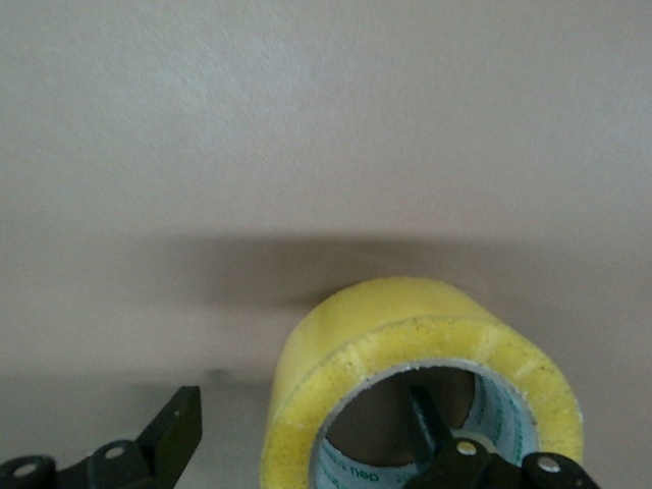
> Is the camera more than 10 in away from the tape located at (409, 346)?
no
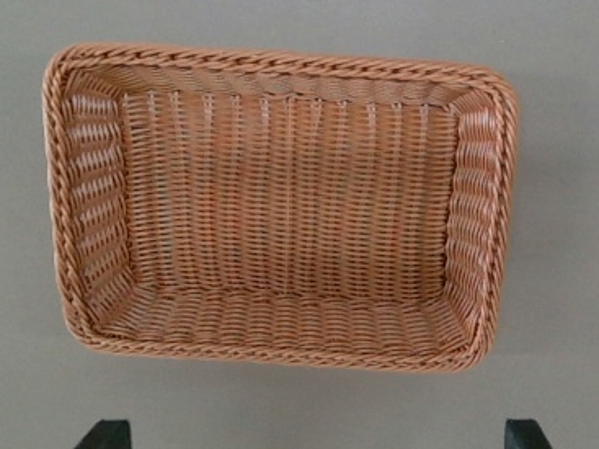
> Is the camera more than 8.9 in away from the brown basket located at (281, 204)?
yes
